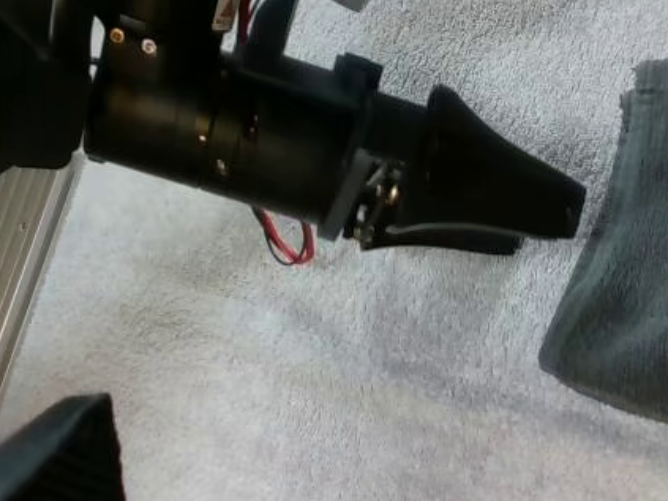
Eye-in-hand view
### Looking at this photo, what's the depth of the surface at 251,302 in cm? Roughly is fine.
About 55 centimetres

### So how far away from us is the surface at 236,395 in this picture in cm? Roughly is fine.
About 53 centimetres

### how much behind the surface at 521,103 is the surface at 169,316
(Unit: cm) Roughly is fine.
About 13 centimetres

### How far are the surface at 521,103 and the surface at 59,185 from each other in cm? Roughly is fine.
About 38 centimetres

